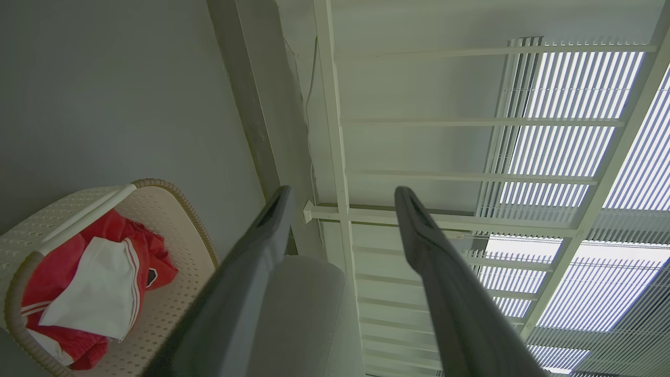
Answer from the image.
1. distance from camera to pixel (559,266)? Report lengths in inches. Round it.
The estimated depth of pixel (559,266) from the camera is 36 inches.
2. How far into the scene is pixel (338,255), counting from the camera? Report lengths in inches. Round it.
In this image, the depth of pixel (338,255) is roughly 56 inches.
3. Is pixel (446,41) out past 70 inches from the camera?
No.
4. What is the distance between the camera and pixel (290,327)? Report lengths in inches. Round it.
In this image, the depth of pixel (290,327) is roughly 23 inches.
